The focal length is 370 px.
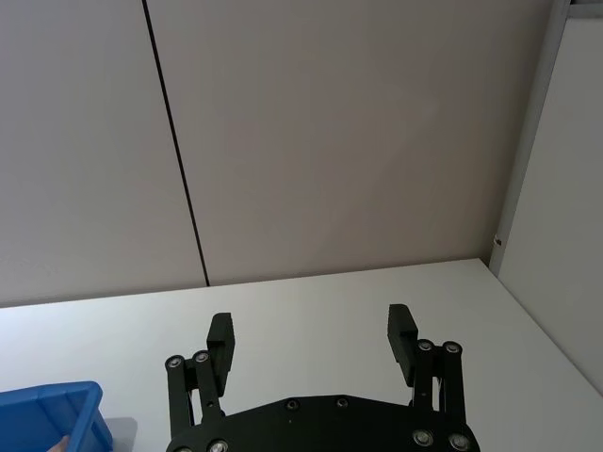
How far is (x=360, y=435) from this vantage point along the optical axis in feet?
0.33

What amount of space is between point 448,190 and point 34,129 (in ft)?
1.74

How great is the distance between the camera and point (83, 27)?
0.38 metres

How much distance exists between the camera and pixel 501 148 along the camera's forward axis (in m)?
0.49

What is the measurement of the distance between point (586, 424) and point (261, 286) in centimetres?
40.1

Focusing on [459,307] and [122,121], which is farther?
[459,307]

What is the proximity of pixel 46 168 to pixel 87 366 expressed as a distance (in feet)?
0.81

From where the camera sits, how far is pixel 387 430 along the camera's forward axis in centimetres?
10.2

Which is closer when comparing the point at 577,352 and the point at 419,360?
the point at 419,360

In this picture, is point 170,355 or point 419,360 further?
point 170,355

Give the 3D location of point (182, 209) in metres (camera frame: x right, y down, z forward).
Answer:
(-0.159, -0.023, 0.502)

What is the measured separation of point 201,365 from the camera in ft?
0.47

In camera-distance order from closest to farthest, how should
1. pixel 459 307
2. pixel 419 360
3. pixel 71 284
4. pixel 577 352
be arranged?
pixel 419 360
pixel 577 352
pixel 459 307
pixel 71 284

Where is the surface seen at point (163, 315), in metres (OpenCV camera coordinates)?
(-0.187, 0.123, 0.508)

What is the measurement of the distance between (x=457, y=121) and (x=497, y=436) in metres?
0.35

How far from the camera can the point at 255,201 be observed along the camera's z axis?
1.658 ft

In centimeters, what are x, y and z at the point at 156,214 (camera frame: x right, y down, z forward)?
(-19.3, -1.7, 50.1)

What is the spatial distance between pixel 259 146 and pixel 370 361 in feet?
0.96

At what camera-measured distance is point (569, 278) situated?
1.351 feet

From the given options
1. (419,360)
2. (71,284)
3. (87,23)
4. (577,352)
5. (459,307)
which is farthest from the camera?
(71,284)

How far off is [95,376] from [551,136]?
588 mm

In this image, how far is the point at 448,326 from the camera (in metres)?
0.47

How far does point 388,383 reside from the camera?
405mm
